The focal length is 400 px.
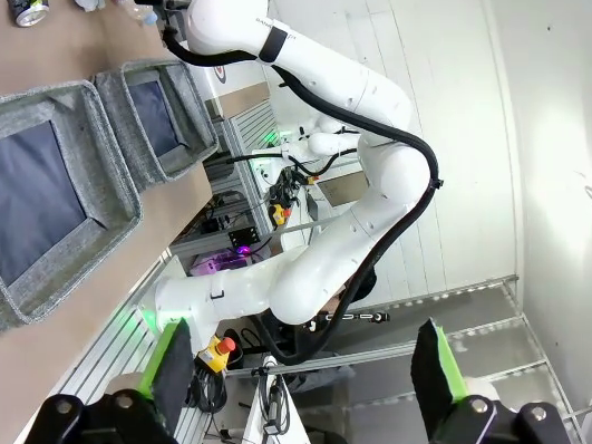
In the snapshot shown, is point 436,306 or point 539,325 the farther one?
point 436,306

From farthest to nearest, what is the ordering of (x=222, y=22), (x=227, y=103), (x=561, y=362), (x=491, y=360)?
(x=491, y=360), (x=561, y=362), (x=227, y=103), (x=222, y=22)

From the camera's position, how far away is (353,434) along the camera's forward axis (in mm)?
2968

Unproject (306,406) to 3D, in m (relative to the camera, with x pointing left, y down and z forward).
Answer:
(-0.098, 1.631, 3.334)

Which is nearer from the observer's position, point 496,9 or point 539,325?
point 496,9

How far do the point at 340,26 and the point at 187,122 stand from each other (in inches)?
106.02

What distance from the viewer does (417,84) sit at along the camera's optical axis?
3196 millimetres

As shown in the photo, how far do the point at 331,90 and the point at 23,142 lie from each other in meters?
0.452

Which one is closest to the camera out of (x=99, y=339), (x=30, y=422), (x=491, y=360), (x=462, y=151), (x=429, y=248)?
(x=30, y=422)

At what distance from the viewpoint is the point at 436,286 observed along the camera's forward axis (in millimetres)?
3962

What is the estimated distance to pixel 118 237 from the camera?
0.515 metres

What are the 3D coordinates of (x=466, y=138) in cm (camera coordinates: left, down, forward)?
(-151.4, -74.1, 333.2)

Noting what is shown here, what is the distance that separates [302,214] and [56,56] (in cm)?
203.4

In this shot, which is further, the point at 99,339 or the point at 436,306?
the point at 436,306

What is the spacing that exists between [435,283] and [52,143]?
3.964 m

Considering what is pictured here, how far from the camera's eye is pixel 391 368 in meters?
3.489

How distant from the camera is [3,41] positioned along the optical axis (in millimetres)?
406

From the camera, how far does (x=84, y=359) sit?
0.641 metres

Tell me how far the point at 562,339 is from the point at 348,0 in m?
3.284

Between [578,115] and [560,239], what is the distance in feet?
3.344

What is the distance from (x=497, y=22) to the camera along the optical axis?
2823mm

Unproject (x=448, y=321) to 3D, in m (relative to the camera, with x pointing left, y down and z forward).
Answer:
(-1.494, 0.962, 3.677)

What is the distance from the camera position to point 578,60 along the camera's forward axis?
1869mm
